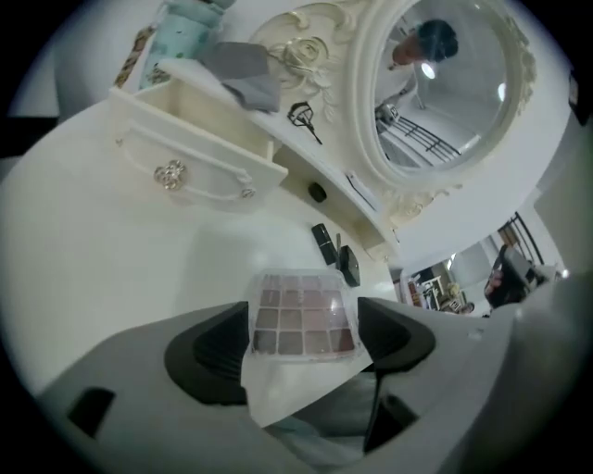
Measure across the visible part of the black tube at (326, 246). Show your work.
Real size ≈ 7.4 cm
Opposite edges: (316, 225), (334, 263)
Apparent size = √((334 - 316)² + (263 - 225)²) = 42 px
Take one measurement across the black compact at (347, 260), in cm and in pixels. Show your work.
Real size ≈ 8.4 cm
Opposite edges: (344, 245), (354, 286)
Apparent size = √((354 - 344)² + (286 - 245)²) = 42 px
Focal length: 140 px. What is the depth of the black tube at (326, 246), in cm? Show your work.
Depth = focal length · real size / apparent size = 140 · 7.4 / 42 = 24.7 cm
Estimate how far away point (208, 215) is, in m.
0.130
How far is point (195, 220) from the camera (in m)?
0.117
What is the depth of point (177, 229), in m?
0.102
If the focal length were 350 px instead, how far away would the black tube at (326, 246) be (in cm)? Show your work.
Depth = focal length · real size / apparent size = 350 · 7.4 / 42 = 61.7 cm
